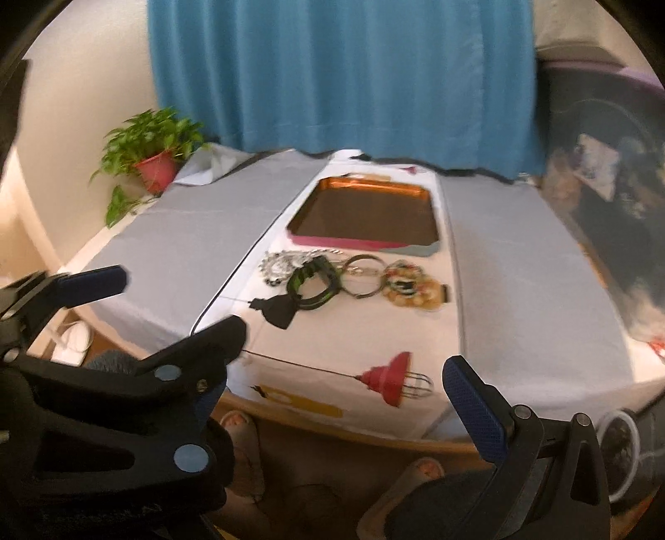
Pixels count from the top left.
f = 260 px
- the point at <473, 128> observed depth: 50.4 cm.
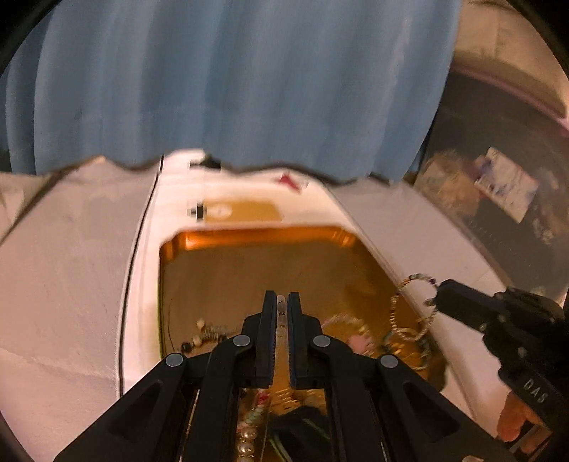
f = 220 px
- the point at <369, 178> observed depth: 54.8 cm.
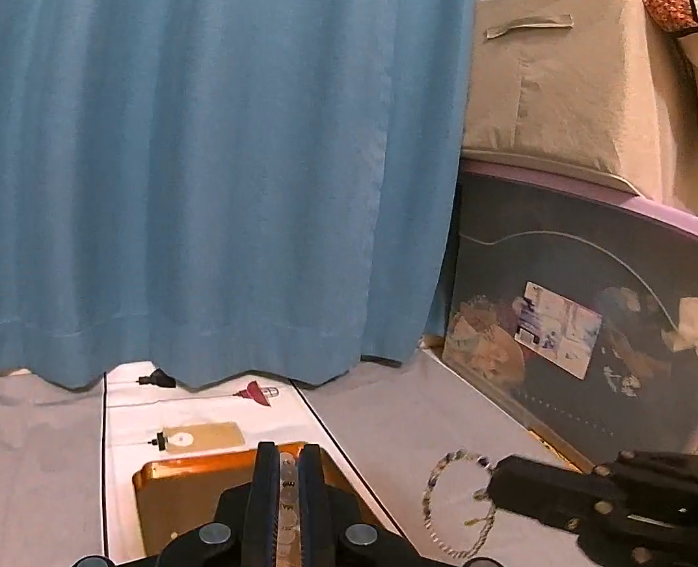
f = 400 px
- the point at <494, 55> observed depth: 57.9 cm.
